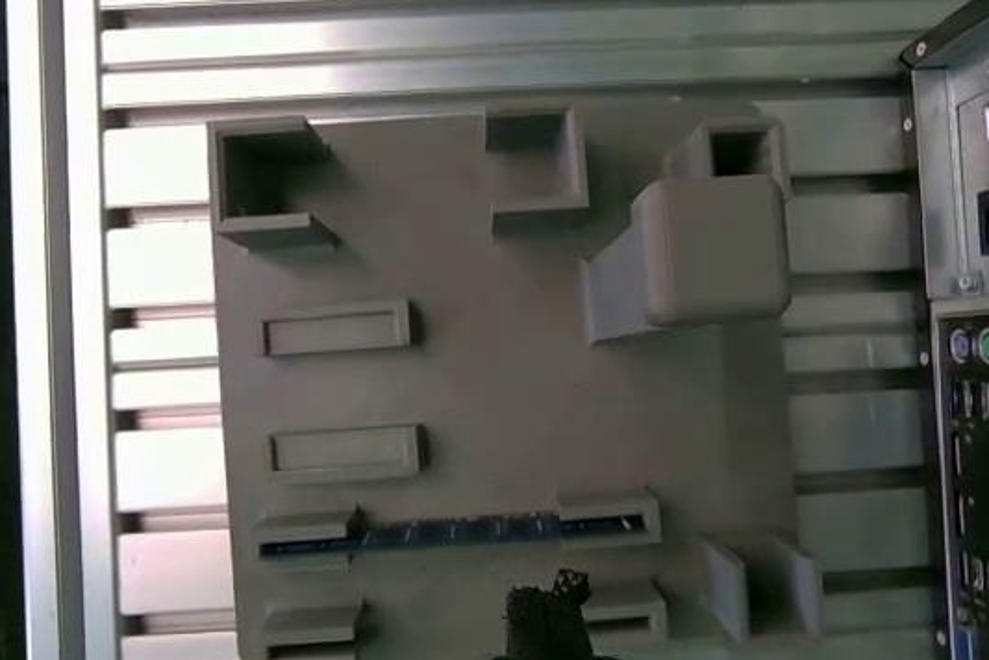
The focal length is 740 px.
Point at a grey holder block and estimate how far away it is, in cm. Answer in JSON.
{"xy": [534, 151], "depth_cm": 28.0}
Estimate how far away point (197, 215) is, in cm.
28.9
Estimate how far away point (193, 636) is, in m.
0.28
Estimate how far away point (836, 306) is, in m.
0.29
